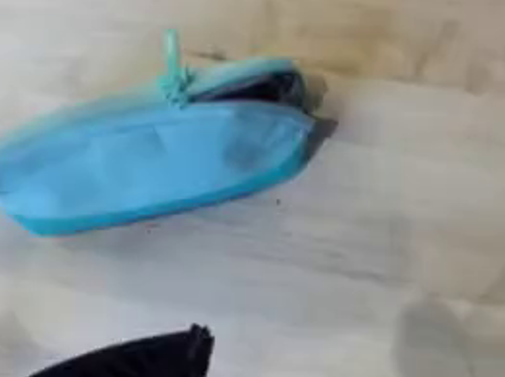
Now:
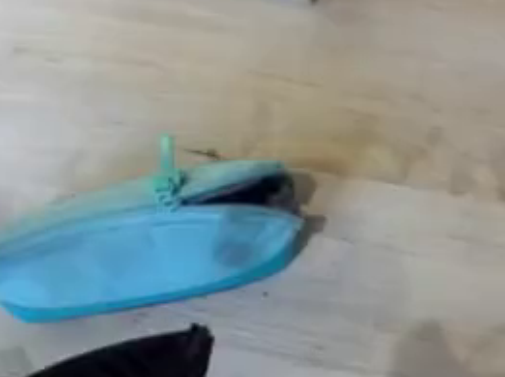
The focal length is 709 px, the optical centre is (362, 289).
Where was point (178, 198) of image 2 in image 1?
[186, 95]
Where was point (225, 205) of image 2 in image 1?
[234, 102]
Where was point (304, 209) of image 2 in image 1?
[315, 111]
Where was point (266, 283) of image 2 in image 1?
[278, 190]
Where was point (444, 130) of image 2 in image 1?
[459, 24]
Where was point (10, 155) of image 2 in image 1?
[12, 64]
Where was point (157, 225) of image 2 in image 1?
[165, 125]
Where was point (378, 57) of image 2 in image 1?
out of view
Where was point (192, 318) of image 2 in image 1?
[205, 227]
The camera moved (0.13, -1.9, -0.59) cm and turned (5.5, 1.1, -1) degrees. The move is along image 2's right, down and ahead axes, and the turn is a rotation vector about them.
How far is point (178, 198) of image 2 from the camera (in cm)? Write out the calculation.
Same point in image 1: (186, 95)
Lens distortion: small
Without the rotation = (186, 95) rotated by (-5.5, -1.1, 1) degrees = (178, 163)
Parallax in y = 163 - 198 = -35 px
Pixels from centre = 163 - 289 = -126 px
Depth = (focal length * move down - pixels from centre * move ahead) / parallax = (709 * (-1.9) - (-126) * (-0.59)) / (-35) = (-1347.1 - 74.34) / (-35) = -1421.44 / (-35) = 40.6 cm
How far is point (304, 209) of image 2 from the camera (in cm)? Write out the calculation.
Same point in image 1: (315, 111)
Lens distortion: small
Without the rotation = (315, 111) rotated by (-5.5, -1.1, 1) degrees = (305, 181)
Parallax in y = 181 - 209 = -28 px
Pixels from centre = 181 - 289 = -108 px
Depth = (focal length * move down - pixels from centre * move ahead) / parallax = (709 * (-1.9) - (-108) * (-0.59)) / (-28) = (-1347.1 - 63.72) / (-28) = -1410.82 / (-28) = 50.4 cm
